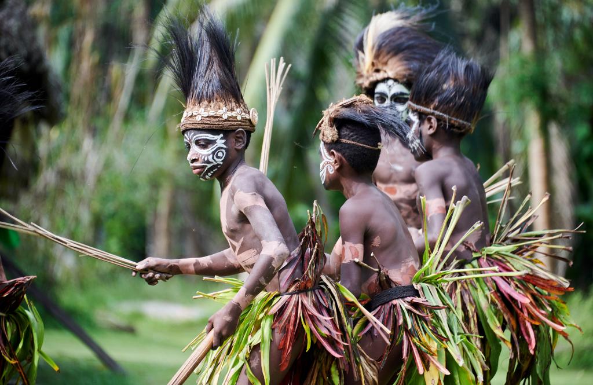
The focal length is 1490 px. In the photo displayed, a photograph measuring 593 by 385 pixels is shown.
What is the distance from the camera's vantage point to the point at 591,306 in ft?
52.9

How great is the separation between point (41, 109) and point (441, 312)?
6955mm

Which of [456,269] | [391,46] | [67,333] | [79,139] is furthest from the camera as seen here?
[79,139]

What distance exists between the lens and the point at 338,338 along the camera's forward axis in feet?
19.5

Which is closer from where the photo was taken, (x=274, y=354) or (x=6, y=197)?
(x=274, y=354)

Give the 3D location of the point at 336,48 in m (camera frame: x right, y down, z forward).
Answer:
(0.53, -1.93, 19.95)

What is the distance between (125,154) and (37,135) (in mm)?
11969

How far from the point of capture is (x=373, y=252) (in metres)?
6.47

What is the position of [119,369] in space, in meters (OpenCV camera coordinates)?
(-1.50, 1.50, 12.65)

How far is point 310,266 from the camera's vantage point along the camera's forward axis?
20.0ft

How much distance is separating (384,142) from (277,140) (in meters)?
14.9

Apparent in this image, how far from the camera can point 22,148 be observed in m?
13.5

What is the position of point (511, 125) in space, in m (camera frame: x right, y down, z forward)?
(3.02, -0.94, 20.89)

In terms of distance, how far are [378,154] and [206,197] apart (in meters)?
31.1

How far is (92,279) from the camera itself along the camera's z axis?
84.4 feet

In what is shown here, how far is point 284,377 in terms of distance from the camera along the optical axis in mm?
6297

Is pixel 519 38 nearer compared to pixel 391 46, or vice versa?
pixel 391 46

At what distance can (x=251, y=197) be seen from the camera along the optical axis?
624cm

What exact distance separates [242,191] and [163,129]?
21253 mm

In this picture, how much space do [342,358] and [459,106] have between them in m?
2.64

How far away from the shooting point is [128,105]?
33844 millimetres

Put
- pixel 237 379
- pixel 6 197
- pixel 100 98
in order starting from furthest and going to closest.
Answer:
pixel 100 98
pixel 6 197
pixel 237 379

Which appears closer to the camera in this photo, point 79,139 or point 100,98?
point 79,139
